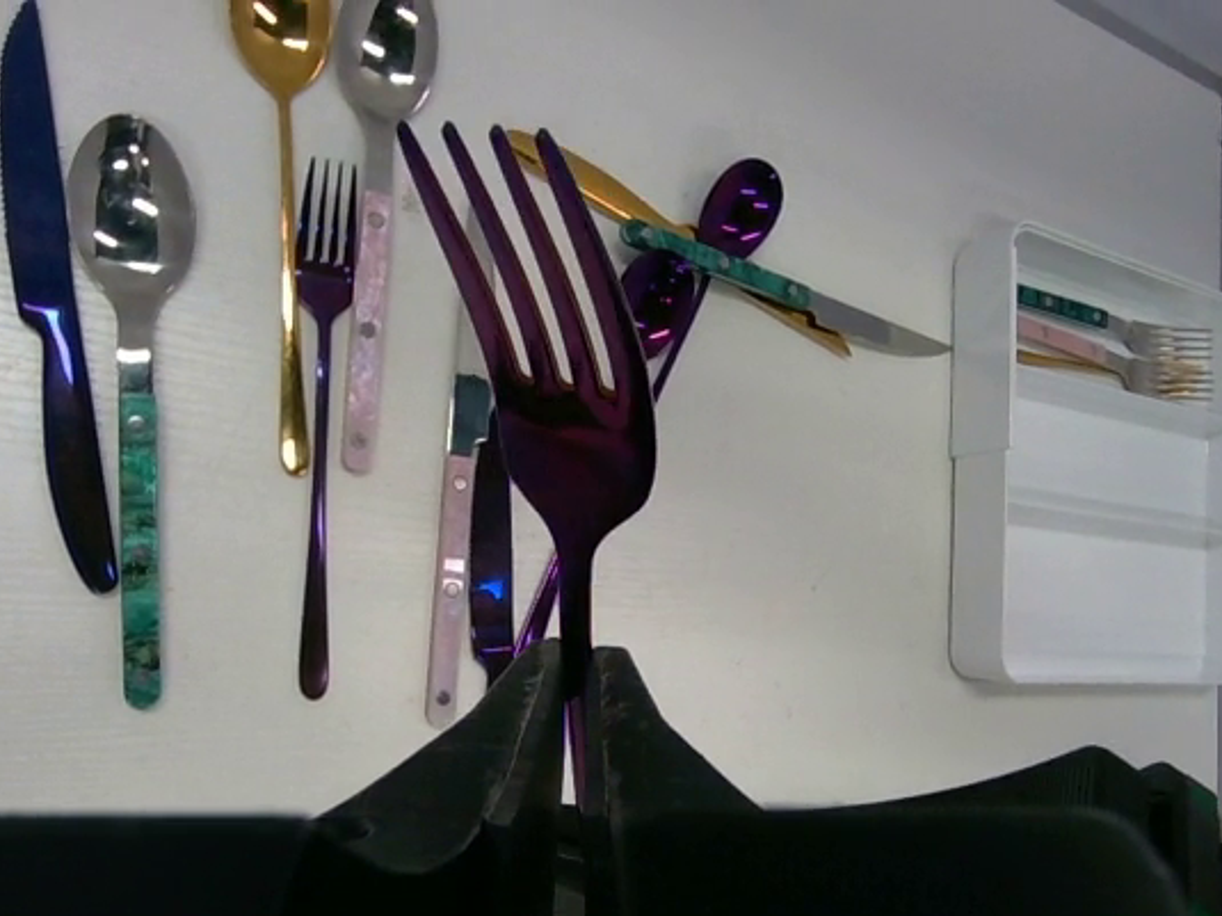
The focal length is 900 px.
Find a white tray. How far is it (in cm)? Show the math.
Location: (1106, 537)
Edges: (1106, 680), (1111, 255)
Size in the image = √((1111 − 1106)² + (680 − 255)²) = 425 px
Physical size ≈ 27.1 cm
Depth = focal length × physical size ÷ size in the image = 900 × 27.1 ÷ 425 = 57.4 cm
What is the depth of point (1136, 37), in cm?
63.5
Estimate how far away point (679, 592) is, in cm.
43.7
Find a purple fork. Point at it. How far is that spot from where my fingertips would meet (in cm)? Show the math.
Where the fingertips would meet: pixel (579, 664), depth ≈ 14.9 cm
Purple fork: pixel (330, 222), depth ≈ 36.3 cm
Ahead = object depth − fingertip depth = 36.3 − 14.9 = 21.4 cm
Right of the fingertips ≈ -11.0 cm
Down from the fingertips ≈ -15.6 cm
Distance = √(ahead² + right² + down²) = √(21.4² + (-11.0)² + (-15.6)²) = 28.7 cm
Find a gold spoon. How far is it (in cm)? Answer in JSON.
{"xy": [279, 58], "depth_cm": 34.7}
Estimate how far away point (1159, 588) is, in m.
0.614
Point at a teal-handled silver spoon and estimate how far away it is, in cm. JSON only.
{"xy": [131, 206], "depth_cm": 31.1}
